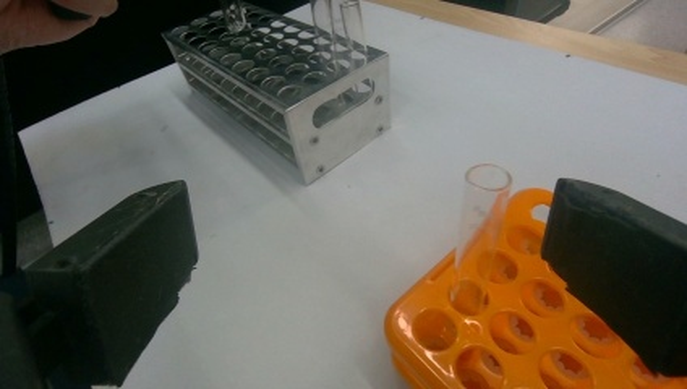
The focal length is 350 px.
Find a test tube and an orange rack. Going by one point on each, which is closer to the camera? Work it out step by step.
Test tube: at (488, 177), depth ≈ 12.0 cm
Orange rack: at (535, 342), depth ≈ 14.3 cm
Compare the depths: 12.0 < 14.3
Closer to the camera: test tube
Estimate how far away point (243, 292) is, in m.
0.234
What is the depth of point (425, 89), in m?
0.365
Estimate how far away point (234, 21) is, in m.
0.369
